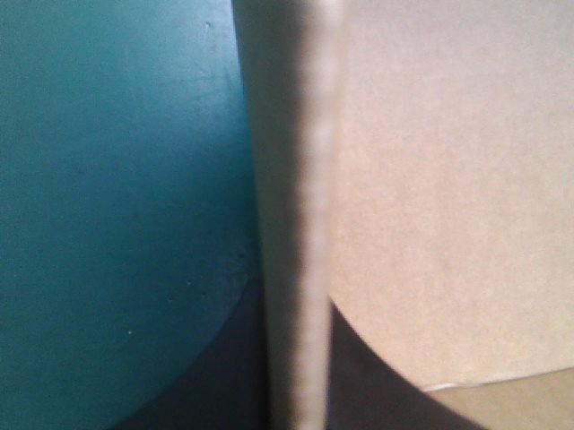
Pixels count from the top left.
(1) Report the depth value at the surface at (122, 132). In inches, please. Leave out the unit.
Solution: 8.4
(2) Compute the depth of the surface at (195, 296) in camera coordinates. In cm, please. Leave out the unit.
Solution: 23.2
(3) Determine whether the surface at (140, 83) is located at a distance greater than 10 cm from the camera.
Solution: Yes.
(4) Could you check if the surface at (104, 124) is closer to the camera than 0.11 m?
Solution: No.
